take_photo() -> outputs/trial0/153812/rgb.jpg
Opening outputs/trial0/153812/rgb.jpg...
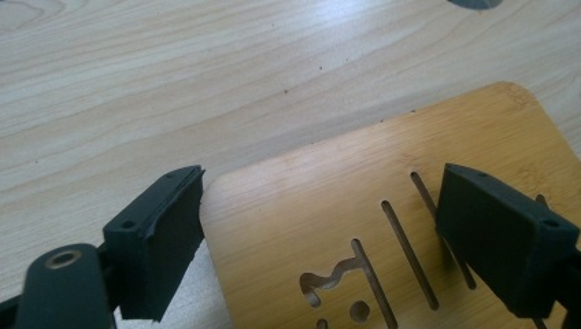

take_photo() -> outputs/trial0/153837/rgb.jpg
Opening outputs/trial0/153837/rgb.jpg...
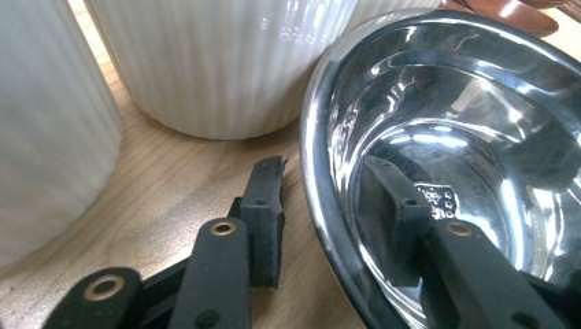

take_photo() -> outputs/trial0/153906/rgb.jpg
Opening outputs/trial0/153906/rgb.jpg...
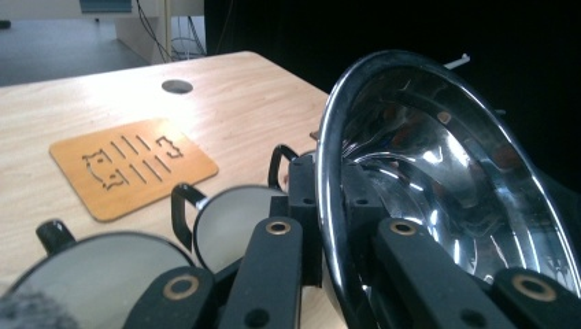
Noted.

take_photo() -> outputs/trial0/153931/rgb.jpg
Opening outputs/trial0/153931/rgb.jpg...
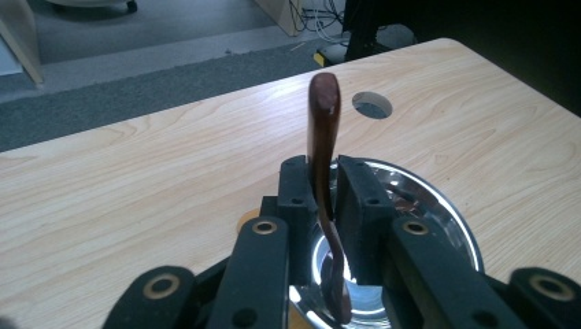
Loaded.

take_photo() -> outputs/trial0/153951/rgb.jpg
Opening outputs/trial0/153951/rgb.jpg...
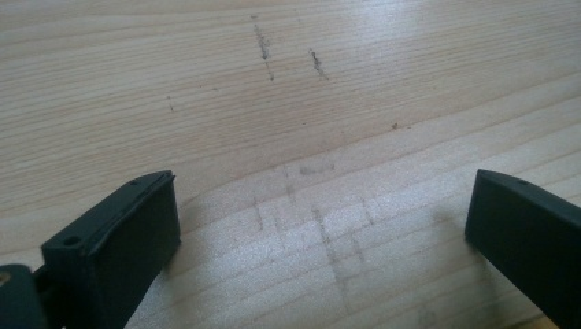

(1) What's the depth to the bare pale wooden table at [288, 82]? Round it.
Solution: 13 cm
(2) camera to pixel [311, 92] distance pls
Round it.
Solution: 12 cm
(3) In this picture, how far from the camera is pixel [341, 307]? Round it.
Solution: 9 cm
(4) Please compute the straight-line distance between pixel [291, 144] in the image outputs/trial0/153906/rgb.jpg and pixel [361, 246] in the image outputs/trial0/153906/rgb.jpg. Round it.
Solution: 37 cm
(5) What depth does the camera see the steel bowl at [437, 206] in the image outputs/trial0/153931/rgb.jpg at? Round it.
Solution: 21 cm
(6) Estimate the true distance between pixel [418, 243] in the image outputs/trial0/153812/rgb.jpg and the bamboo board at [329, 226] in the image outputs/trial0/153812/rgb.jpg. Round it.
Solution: 3 cm
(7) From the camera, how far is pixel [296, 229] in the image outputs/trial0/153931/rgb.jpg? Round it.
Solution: 8 cm
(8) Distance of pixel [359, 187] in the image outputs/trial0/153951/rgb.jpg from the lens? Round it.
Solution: 11 cm
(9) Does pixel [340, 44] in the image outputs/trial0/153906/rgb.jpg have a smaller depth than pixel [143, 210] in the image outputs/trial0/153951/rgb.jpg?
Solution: nope
